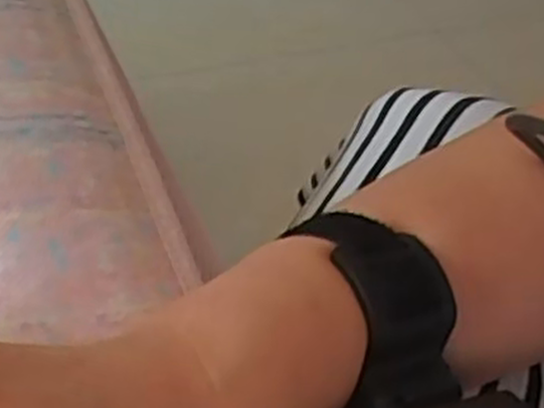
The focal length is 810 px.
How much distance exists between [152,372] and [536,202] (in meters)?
0.167

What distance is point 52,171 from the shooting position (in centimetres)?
31.6

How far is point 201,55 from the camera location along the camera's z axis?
145.2 cm

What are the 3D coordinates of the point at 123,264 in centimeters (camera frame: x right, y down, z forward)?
(-5.6, 2.3, 30.1)

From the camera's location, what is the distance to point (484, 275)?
0.291m

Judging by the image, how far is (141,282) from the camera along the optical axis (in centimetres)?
30.0

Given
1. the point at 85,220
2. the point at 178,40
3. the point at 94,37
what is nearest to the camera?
the point at 85,220

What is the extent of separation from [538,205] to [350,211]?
7.1cm

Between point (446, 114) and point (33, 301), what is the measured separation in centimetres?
25.9

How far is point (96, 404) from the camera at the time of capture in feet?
0.642

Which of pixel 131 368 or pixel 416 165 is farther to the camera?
pixel 416 165

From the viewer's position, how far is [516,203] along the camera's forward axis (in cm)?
31.1

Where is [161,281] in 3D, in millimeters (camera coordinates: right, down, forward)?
(-42, 29, 308)

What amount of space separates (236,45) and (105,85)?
1.134 metres

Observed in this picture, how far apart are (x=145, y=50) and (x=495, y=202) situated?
3.872 ft

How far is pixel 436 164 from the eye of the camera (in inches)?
12.78

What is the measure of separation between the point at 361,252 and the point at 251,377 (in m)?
0.064

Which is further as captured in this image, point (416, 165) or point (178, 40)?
point (178, 40)

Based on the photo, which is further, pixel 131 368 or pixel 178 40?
pixel 178 40

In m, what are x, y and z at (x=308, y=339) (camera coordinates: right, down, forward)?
(0.010, 0.039, 0.247)

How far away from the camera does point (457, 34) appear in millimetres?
1623

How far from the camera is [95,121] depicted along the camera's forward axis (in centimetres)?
35.2

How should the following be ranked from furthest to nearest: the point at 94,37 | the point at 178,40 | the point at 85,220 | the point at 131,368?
the point at 178,40 → the point at 94,37 → the point at 85,220 → the point at 131,368
